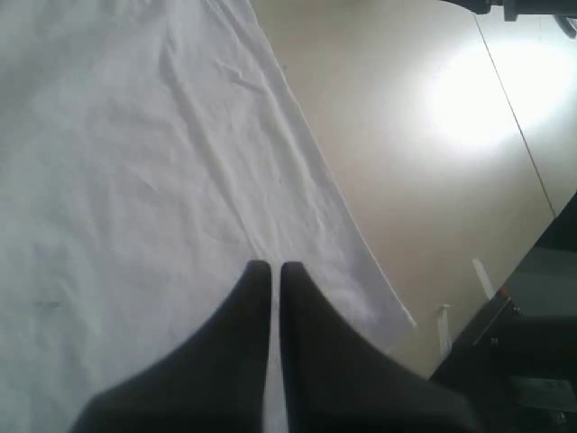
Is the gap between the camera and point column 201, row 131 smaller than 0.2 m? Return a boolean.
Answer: False
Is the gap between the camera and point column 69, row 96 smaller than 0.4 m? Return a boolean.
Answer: True
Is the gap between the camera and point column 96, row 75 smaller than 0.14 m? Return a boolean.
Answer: False
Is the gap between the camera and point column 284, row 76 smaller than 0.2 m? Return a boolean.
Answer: False
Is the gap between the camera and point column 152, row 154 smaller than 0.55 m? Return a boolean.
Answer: True
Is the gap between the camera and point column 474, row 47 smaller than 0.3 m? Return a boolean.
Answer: False
